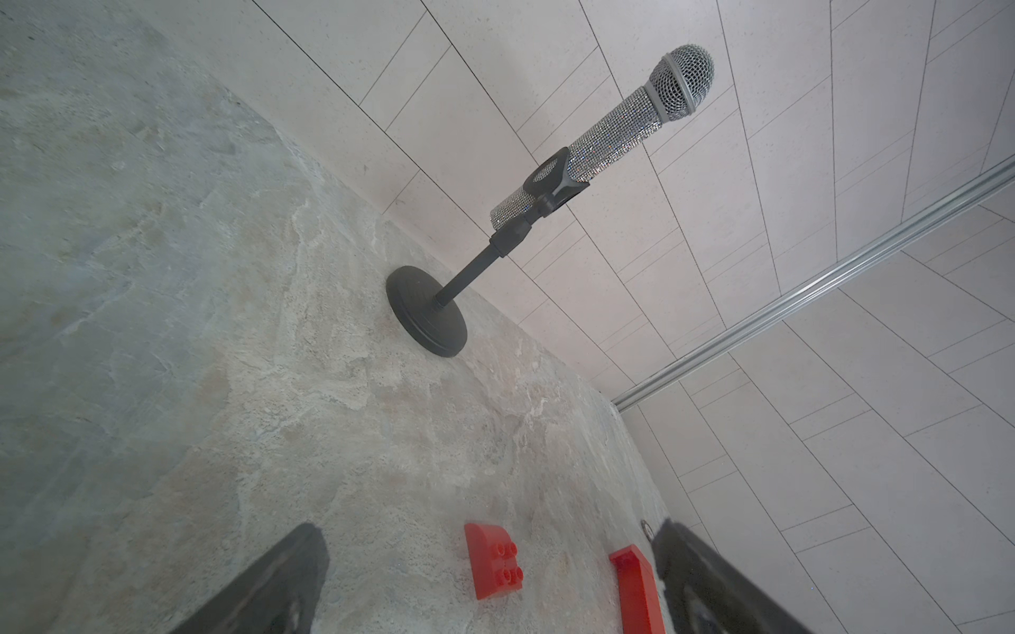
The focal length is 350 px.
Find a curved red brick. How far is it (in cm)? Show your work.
Pixel: (495, 561)
Endpoints: (470, 562), (517, 554)
Span in pixels = sqrt((517 - 470)^2 + (562 - 554)^2) = 48 px
True span: about 3.6 cm
Depth = focal length * true span / span in pixels = 350 * 3.6 / 48 = 26.2 cm
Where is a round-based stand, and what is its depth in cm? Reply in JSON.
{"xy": [429, 313], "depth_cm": 37.0}
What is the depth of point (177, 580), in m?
0.13
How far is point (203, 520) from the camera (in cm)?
14.7
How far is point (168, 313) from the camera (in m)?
0.18
